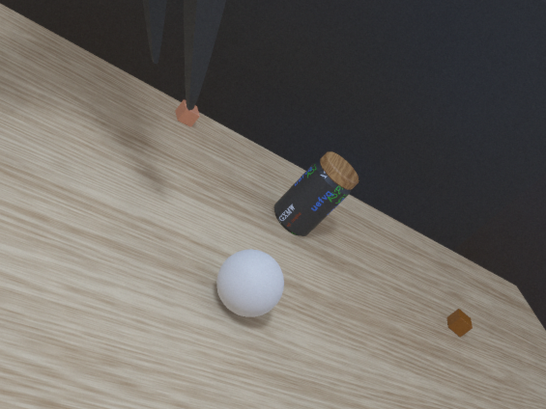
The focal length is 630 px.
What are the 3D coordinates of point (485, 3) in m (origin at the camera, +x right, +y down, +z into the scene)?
(0.370, -0.351, 1.124)

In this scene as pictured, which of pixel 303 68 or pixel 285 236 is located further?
pixel 303 68

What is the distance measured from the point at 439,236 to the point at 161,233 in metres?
1.012

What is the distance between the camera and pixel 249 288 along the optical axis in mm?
593

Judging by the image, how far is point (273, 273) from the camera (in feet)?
1.984

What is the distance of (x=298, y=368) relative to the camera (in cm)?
63.9

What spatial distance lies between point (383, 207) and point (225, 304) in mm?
854

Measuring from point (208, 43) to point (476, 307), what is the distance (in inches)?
31.59

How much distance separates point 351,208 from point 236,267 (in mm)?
483

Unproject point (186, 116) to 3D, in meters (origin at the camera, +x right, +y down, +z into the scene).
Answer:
(-0.116, -0.119, 0.849)

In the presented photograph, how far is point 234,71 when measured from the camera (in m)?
1.104

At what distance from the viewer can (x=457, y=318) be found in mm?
965

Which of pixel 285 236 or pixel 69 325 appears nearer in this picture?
pixel 69 325

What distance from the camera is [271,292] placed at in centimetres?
60.1

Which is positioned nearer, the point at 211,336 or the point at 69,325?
the point at 69,325

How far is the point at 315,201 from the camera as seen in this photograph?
0.809 meters

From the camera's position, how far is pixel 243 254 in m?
0.613
